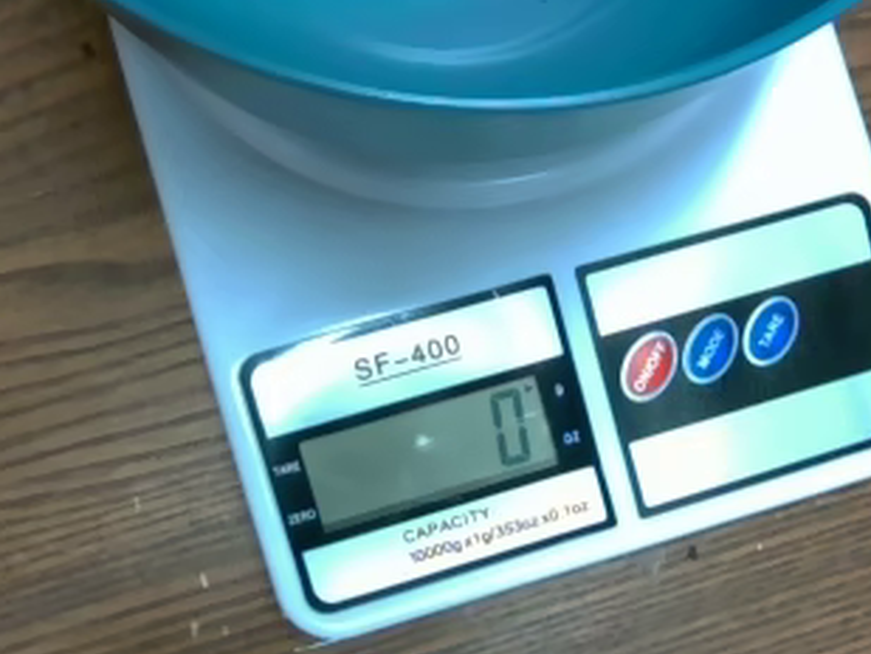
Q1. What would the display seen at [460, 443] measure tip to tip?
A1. It's about 5.1 centimeters long.

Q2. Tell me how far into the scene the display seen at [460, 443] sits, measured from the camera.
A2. It's roughly 19.5 centimeters from the lens.

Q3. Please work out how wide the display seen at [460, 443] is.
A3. Probably around 1.9 centimeters.

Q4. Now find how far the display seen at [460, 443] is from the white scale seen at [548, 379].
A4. 2.3 centimeters

